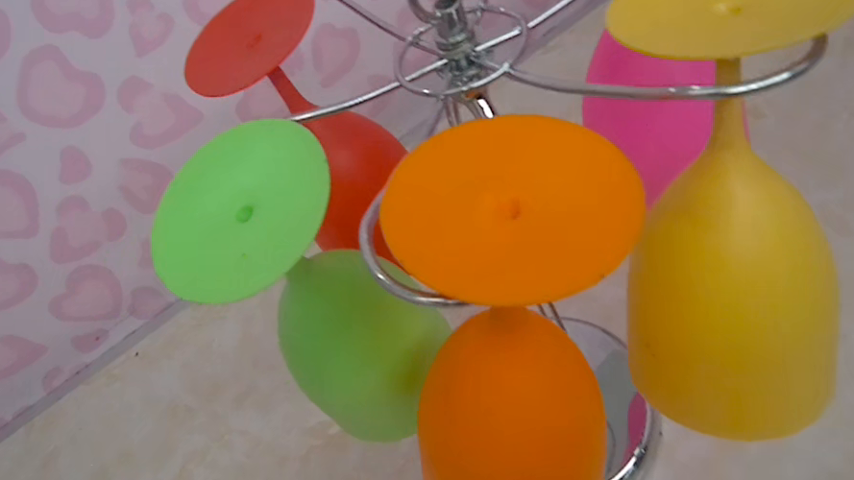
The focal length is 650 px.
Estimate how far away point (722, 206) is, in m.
0.239
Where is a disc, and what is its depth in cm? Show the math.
Position in the image: (243, 204)
Edges: (167, 287), (315, 138)
Size in pixels = √((315 − 167)² + (287 − 138)²) = 210 px
True size ≈ 7.5 cm
Distance = focal length × true size / size in pixels = 650 × 7.5 / 210 = 23.2 cm
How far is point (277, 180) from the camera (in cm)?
24.4
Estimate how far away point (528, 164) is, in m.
0.199
